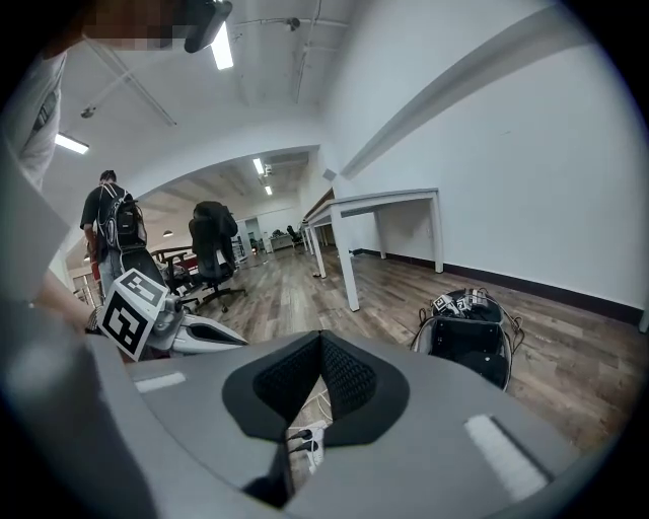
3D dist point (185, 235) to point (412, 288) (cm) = 683
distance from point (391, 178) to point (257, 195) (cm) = 484
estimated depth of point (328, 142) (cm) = 242
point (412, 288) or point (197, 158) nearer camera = point (412, 288)
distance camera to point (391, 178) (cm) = 157
